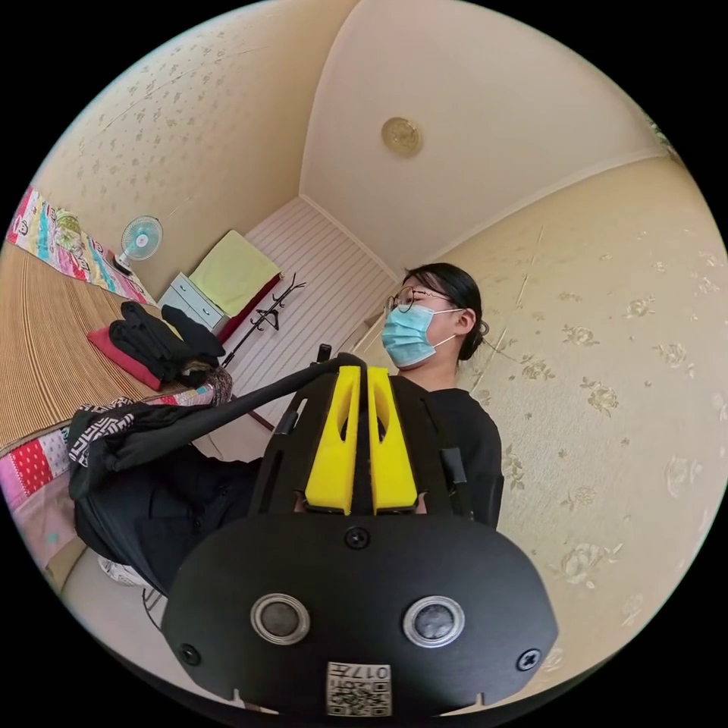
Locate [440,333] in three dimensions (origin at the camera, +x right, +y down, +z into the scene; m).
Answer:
(0.156, -0.084, 0.442)

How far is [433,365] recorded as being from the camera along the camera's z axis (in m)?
0.46

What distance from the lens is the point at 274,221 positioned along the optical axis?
8.058 ft

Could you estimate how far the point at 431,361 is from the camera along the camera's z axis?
45.8 cm

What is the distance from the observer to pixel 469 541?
4.4 centimetres

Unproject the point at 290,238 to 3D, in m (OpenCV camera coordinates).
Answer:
(-1.107, -1.911, 2.585)

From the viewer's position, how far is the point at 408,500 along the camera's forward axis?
6.1 centimetres

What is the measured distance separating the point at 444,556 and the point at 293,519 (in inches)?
1.68

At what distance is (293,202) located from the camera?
8.252ft

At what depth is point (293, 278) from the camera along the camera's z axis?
105.20 inches

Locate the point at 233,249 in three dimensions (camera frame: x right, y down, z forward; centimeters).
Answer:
(-168.5, -152.5, 208.5)

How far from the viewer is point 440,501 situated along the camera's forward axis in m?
0.06

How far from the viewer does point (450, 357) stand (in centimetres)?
46.0
